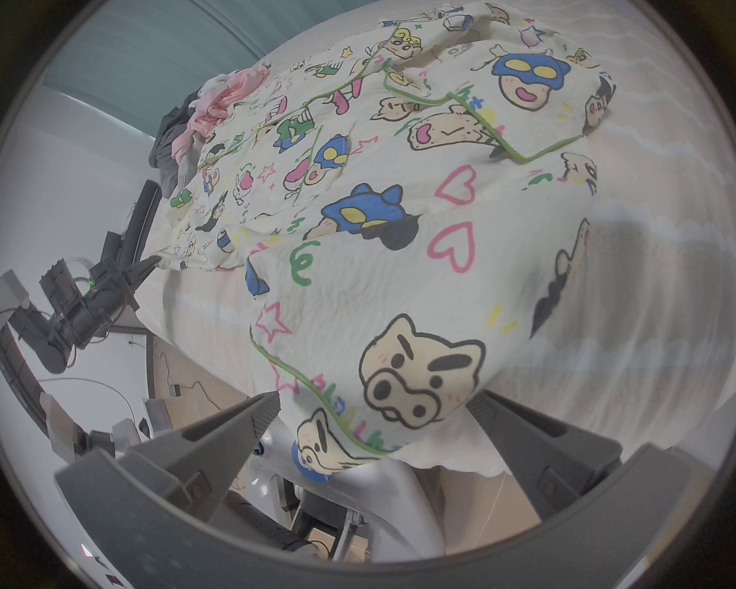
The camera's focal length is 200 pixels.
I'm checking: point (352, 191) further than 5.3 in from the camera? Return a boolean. false
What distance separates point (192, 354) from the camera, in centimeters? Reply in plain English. Along the camera's viewing axis, point (192, 354) is 19.9 cm out.
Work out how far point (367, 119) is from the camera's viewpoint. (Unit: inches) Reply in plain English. The z-distance from the camera to point (367, 119) is 4.7 in.
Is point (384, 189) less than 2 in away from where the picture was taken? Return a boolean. false
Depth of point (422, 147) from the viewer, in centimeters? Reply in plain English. Looking through the camera, point (422, 147) is about 8.9 cm away.
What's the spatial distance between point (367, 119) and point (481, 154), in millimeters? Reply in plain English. The distance of point (367, 119) from point (481, 154) is about 95 mm.
